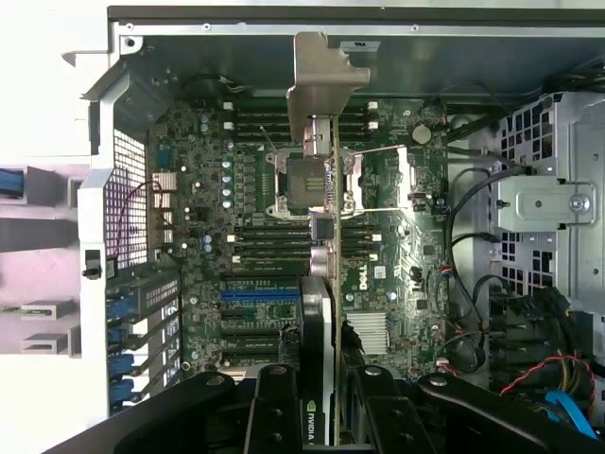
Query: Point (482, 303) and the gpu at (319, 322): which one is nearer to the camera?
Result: The gpu at (319, 322)
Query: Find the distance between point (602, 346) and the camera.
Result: 323 millimetres
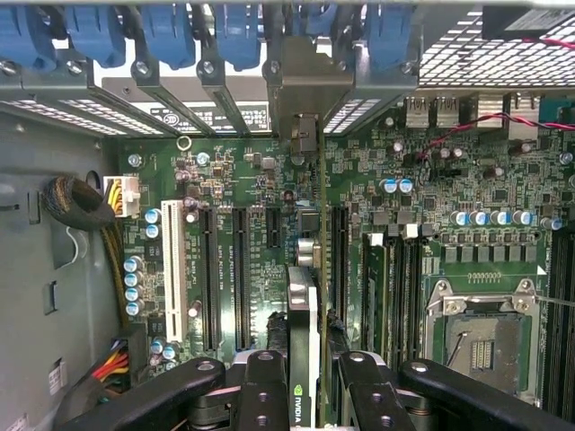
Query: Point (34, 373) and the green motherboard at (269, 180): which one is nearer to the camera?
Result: Point (34, 373)
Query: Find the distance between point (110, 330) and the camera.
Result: 216 millimetres
